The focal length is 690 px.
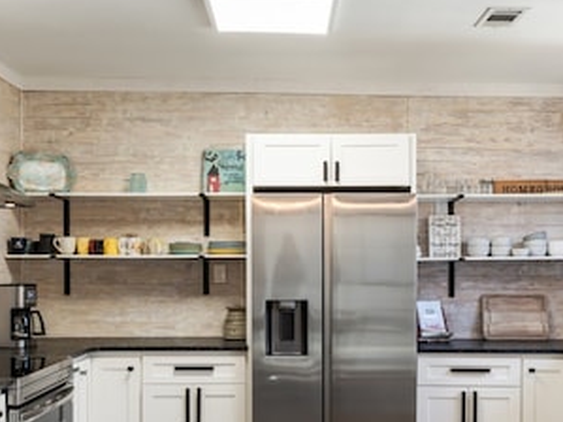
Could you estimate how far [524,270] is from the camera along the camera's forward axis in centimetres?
468

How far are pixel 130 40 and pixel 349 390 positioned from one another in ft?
7.54

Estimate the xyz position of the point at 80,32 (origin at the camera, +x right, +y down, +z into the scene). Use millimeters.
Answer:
(-1078, -941, 3766)

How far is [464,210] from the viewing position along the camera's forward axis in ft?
15.4

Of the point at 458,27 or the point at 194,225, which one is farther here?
the point at 194,225

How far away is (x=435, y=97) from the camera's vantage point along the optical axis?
477 cm

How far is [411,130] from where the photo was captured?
4.75 meters

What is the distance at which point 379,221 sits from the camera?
12.9 ft

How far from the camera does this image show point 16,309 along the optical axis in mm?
3821

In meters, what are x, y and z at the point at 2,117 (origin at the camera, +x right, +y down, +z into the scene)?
(-1.74, -0.57, 4.35)

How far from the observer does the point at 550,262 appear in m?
4.66

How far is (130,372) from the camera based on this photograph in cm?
398

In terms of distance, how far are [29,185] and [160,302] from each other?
1124mm

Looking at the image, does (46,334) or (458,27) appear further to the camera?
(46,334)

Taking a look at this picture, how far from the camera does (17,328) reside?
149 inches

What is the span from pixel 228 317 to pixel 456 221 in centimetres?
160

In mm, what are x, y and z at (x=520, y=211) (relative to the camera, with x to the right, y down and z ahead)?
(1611, 16, 4726)

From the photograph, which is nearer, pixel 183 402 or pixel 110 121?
pixel 183 402

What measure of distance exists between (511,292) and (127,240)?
257cm

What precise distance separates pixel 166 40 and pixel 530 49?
6.75ft

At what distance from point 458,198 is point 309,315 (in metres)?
1.34
